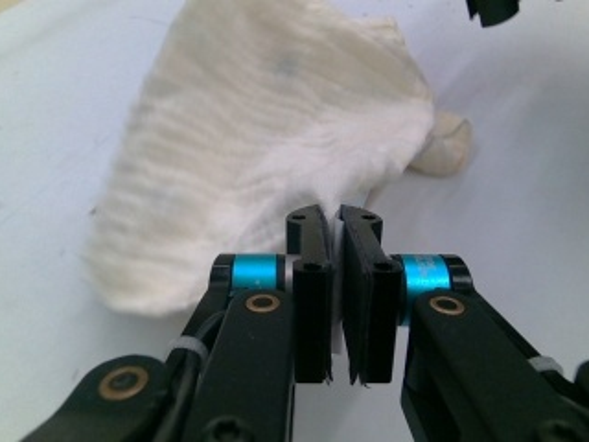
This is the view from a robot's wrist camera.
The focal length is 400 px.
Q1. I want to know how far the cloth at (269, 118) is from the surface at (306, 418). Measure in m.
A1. 0.138 m.

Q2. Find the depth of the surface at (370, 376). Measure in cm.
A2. 8.1 cm.

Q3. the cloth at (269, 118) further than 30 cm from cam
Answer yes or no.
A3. No.

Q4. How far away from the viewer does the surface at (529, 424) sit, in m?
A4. 0.047 m.

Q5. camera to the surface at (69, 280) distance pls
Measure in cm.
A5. 20.1 cm.

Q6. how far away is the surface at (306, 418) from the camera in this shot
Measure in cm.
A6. 16.3 cm.

